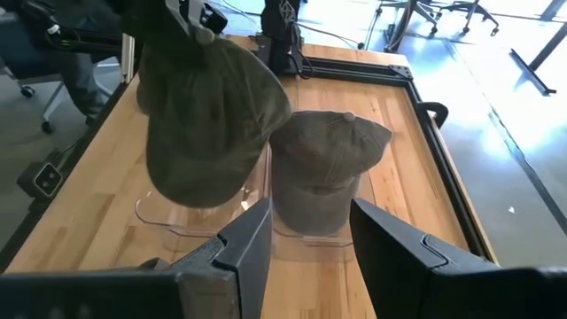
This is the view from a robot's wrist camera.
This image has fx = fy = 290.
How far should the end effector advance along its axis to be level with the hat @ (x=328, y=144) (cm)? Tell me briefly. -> 29.4 cm in the pointing direction.
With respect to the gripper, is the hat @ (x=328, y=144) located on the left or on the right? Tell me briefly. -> My answer: right.
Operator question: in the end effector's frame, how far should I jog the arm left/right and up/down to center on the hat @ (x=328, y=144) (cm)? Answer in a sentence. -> Move the gripper 4.6 cm to the right and 6.8 cm down.
